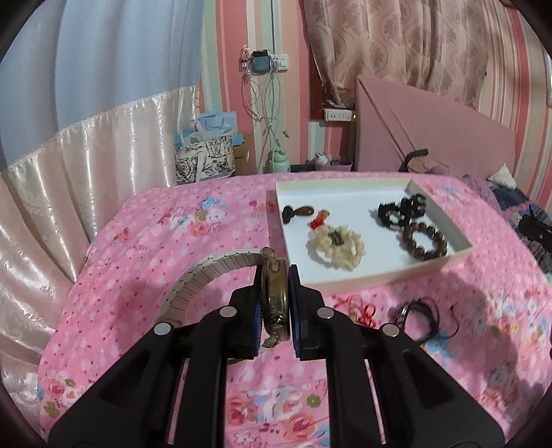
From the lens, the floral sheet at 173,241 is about 319 millimetres away.
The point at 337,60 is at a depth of 815 millimetres.
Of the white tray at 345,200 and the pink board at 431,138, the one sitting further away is the pink board.
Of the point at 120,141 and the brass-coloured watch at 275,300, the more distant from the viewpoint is the point at 120,141.
